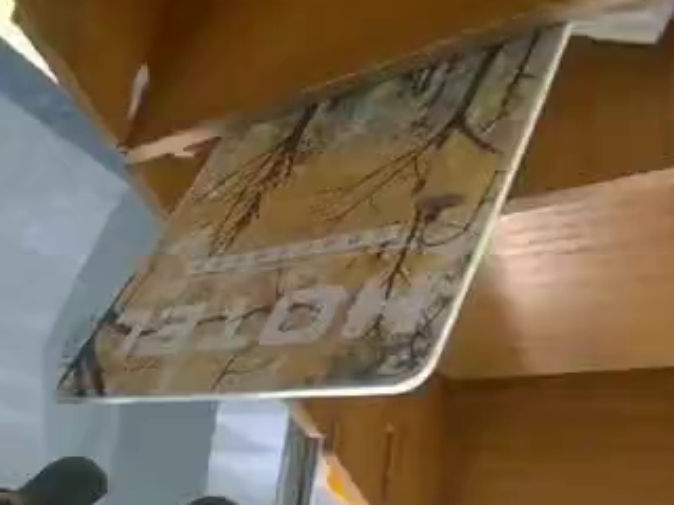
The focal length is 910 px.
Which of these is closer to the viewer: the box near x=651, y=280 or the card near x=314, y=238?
card

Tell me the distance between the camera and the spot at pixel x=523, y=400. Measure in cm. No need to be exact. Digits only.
23

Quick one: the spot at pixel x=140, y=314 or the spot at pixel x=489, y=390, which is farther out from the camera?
spot at pixel x=489, y=390

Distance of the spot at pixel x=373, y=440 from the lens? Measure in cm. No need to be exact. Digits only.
21

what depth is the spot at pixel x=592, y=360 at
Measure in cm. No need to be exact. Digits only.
22

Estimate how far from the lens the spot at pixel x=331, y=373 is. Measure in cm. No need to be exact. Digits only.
9

